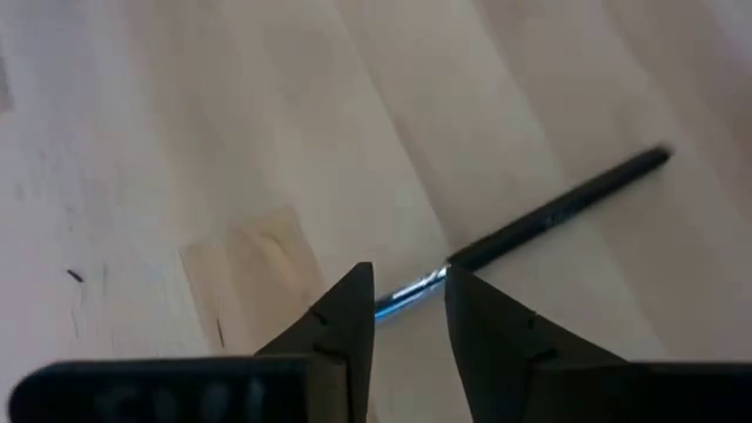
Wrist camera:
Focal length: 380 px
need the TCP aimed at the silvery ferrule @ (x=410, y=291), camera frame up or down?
Go down to aim at the silvery ferrule @ (x=410, y=291).
